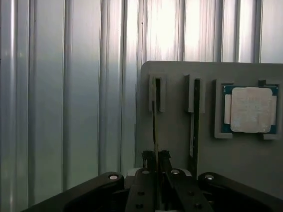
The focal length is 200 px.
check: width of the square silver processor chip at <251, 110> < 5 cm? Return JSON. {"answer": true}
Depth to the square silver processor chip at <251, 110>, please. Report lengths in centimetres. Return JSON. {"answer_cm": 18.5}
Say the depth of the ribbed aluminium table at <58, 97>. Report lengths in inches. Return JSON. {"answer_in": 8.3}
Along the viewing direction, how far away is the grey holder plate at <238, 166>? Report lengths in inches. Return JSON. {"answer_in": 7.9}
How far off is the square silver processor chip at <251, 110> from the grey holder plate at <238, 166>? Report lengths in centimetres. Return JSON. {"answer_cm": 6.1}
